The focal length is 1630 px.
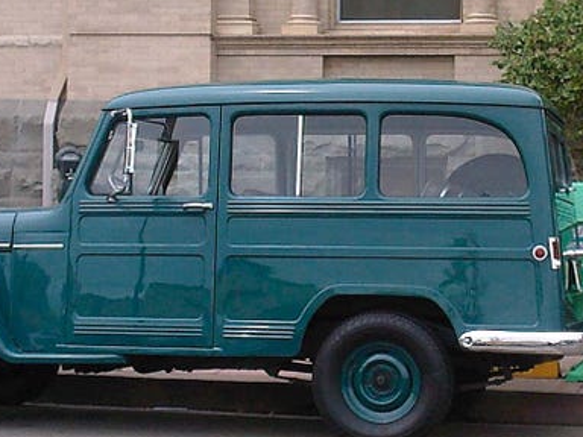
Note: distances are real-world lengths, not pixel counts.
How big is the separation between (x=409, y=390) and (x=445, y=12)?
27.3ft

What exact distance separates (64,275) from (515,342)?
2764 millimetres

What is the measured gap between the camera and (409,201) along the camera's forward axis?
31.9 ft

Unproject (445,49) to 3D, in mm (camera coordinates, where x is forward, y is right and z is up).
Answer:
(16883, 1586, 1745)

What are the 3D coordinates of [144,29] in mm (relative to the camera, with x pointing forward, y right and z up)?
(17115, -1542, 1992)

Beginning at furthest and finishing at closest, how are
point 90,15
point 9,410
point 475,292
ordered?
1. point 90,15
2. point 9,410
3. point 475,292

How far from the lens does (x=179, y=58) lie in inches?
671

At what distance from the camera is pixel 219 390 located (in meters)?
11.4

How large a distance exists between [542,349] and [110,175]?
283 cm

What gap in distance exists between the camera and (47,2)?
17.8 meters

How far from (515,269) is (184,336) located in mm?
2013

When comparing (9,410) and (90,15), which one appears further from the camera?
(90,15)

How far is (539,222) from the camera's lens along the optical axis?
959cm

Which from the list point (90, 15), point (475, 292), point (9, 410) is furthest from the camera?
point (90, 15)

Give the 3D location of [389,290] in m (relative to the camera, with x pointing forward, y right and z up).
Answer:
(9.62, 0.58, -0.42)

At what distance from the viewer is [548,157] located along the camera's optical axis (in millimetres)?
9727

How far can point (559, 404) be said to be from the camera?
1096 cm

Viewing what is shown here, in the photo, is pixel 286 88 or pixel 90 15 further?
pixel 90 15

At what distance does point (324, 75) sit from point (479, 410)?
6.80 m

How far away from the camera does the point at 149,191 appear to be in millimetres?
9970

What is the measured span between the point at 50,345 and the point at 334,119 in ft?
7.32

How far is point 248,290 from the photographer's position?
9.79 meters

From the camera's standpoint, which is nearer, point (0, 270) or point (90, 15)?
point (0, 270)
